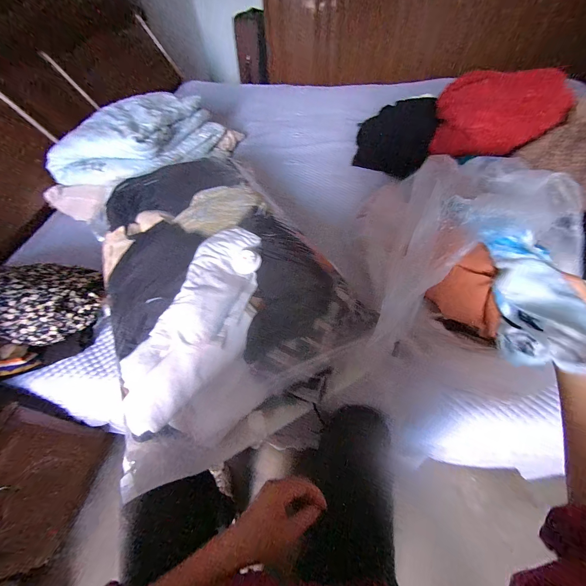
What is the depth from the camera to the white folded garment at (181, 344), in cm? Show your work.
Edge pixels: (259, 237), (129, 432)
Real size across the view ≈ 41.0 cm
Apparent size = √((259 - 129)² + (432 - 237)²) = 234 px
Focal length ≈ 260 px
Distance = focal length · real size / apparent size = 260 · 41.0 / 234 = 45.6 cm
